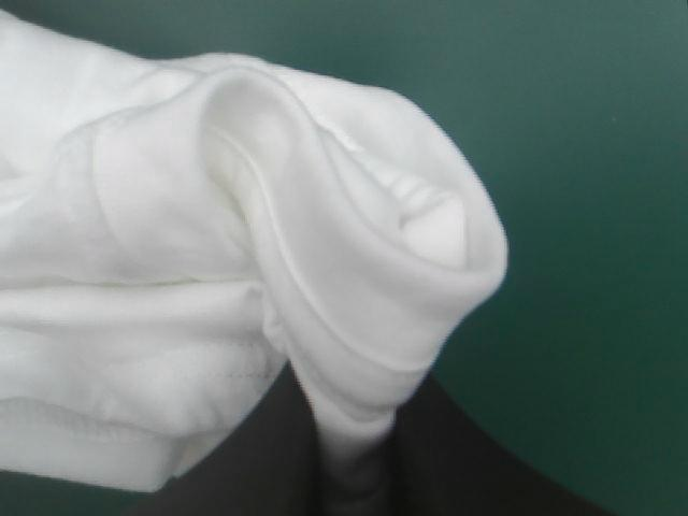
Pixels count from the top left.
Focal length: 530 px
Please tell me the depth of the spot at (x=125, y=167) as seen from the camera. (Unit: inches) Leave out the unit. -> 4.0
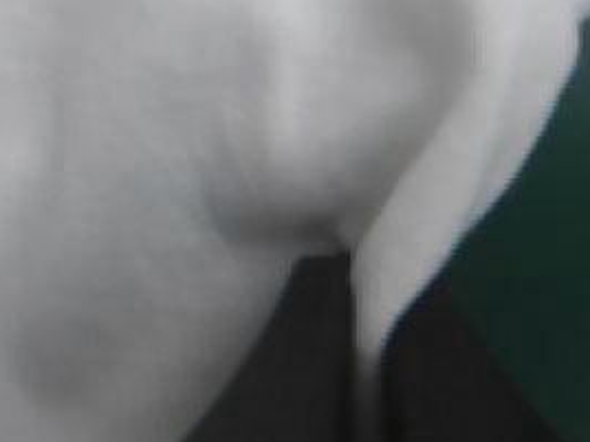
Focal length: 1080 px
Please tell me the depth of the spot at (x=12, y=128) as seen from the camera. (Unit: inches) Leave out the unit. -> 5.0
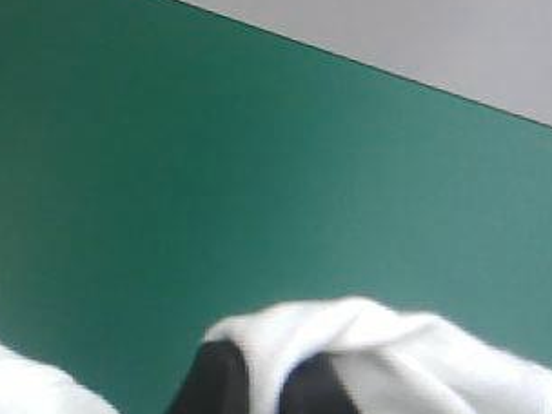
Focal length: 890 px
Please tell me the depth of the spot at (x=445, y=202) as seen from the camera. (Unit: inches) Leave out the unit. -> 25.5
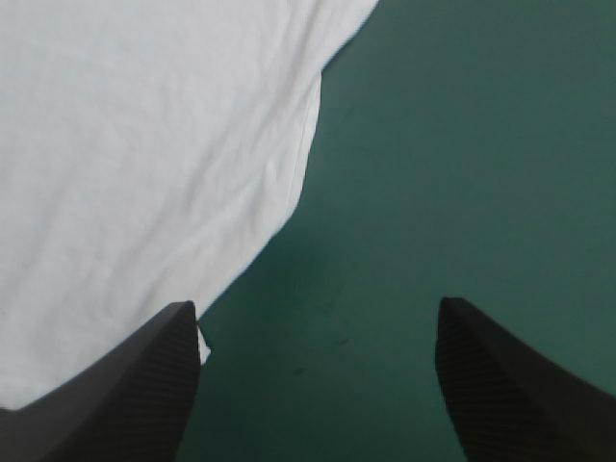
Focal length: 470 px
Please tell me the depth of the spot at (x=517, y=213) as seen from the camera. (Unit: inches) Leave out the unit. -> 12.4
